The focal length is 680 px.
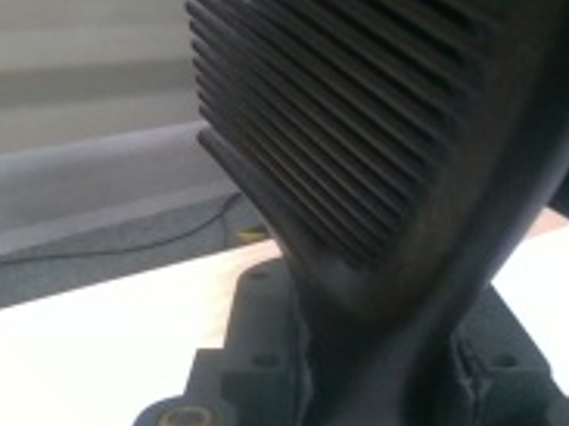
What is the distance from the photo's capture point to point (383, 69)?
65 millimetres

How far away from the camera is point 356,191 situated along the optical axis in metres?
0.074

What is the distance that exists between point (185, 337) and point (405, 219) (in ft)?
1.066

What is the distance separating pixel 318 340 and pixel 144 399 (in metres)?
0.239

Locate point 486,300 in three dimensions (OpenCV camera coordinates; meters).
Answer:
(0.028, 0.012, 0.092)

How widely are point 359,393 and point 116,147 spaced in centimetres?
183.9

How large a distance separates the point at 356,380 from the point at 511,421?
0.064ft

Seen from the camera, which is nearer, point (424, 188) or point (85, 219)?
point (424, 188)

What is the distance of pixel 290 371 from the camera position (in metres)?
0.078

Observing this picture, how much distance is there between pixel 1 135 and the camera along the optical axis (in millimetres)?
1390

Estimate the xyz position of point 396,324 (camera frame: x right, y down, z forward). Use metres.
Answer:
(0.013, 0.013, 0.076)

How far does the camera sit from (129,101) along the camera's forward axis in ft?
4.988

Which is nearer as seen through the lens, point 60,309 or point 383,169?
point 383,169

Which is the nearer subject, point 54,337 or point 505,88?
point 505,88

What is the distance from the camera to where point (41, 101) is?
140.5cm

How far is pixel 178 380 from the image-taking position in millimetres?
318

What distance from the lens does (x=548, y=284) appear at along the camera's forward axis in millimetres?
437

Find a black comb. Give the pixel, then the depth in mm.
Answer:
(377, 135), 69 mm
